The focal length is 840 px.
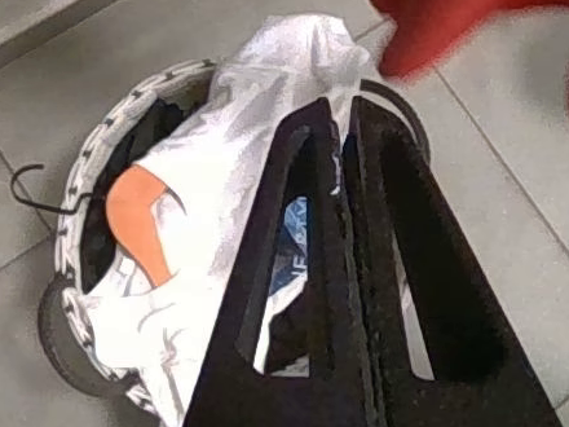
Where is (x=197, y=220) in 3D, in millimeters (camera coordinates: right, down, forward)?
(-85, 4, 819)

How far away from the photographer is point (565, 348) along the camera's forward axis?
1179 millimetres

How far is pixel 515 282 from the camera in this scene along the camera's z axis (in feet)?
3.867

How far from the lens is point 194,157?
2.722 ft

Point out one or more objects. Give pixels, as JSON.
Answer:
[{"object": "laundry basket", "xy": [110, 126]}]

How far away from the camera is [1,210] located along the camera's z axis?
1.065m

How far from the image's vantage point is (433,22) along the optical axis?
0.473m

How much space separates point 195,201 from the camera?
32.36 inches

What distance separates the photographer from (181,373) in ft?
2.530

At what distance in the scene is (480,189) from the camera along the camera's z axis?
46.73 inches
